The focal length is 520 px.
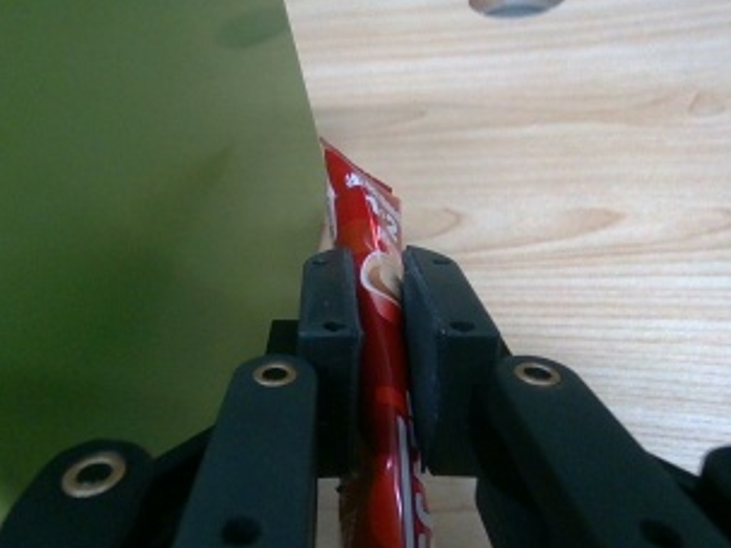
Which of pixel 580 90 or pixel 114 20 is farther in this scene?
pixel 580 90

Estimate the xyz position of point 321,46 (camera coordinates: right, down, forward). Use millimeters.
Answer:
(-24, -123, 280)

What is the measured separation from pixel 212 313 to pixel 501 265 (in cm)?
10.4

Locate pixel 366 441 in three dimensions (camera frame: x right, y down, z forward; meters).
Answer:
(0.000, 0.025, 0.080)

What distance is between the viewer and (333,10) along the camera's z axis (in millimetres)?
306

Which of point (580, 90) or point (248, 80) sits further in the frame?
point (580, 90)

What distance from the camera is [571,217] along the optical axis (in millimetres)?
181

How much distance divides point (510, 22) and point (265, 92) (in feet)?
0.590

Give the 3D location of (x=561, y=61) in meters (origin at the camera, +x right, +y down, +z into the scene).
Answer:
(0.086, -0.095, 0.238)

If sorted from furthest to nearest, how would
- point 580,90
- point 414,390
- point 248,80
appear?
point 580,90 > point 248,80 > point 414,390

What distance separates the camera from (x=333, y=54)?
27.3cm

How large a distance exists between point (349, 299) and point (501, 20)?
23.9 cm

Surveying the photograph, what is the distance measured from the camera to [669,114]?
0.206 m

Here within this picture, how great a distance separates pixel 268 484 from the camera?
0.169 feet

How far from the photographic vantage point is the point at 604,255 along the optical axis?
16.9 centimetres

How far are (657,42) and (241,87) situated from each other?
20.1 centimetres

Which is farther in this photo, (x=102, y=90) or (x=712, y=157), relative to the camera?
(x=712, y=157)

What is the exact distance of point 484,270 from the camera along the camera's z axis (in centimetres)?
17.2

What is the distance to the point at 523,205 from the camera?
7.36 inches

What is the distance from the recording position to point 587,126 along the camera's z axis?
0.208 meters

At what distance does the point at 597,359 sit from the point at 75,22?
14.2cm

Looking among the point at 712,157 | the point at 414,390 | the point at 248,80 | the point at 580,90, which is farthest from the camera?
the point at 580,90

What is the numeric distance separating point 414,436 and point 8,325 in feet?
0.192
